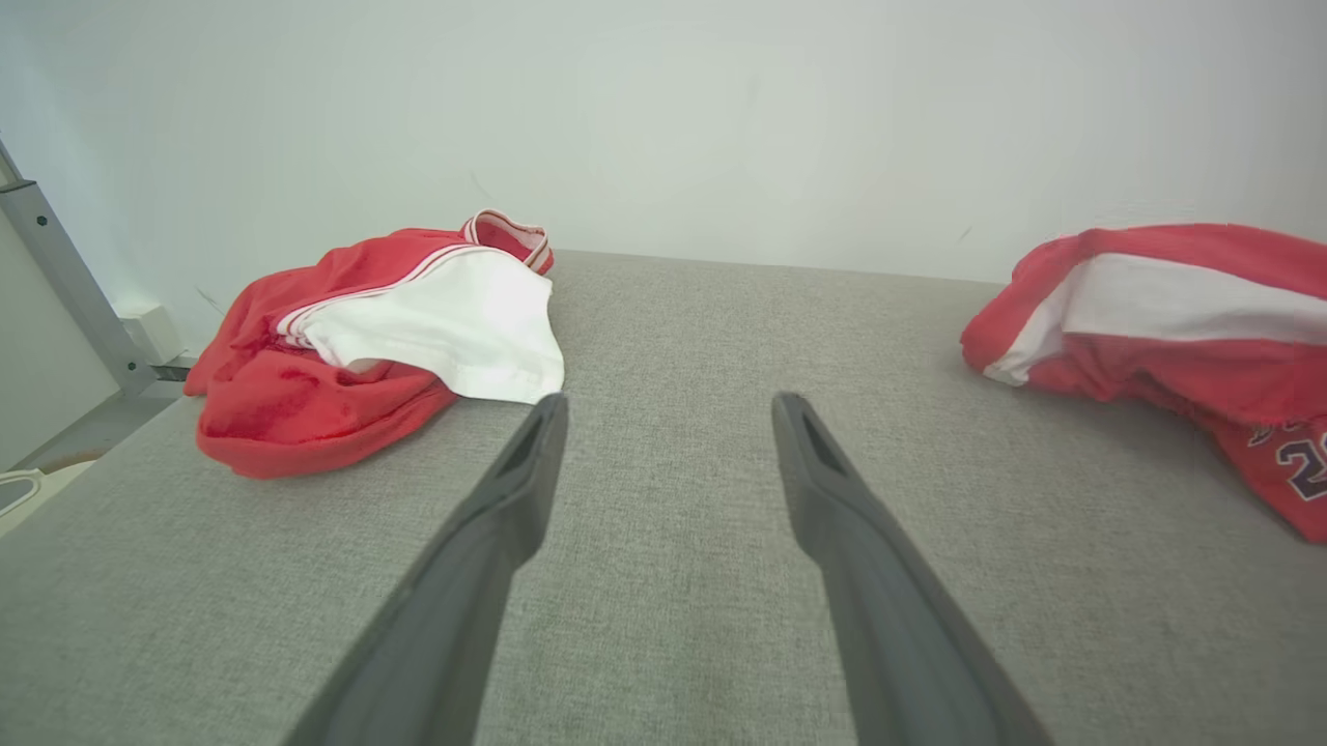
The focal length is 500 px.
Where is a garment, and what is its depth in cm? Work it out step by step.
Location: (385, 330)
Edge pixels: (206, 403), (549, 286)
Size in the image = sqrt((549 - 206)**2 + (403 - 286)**2) = 362 px
Actual size ~ 16.8 cm
Depth = focal length * actual size / size in the image = 500 * 16.8 / 362 = 23.2 cm
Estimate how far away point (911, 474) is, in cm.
23.0
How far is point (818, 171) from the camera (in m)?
0.557
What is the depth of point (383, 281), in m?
0.284
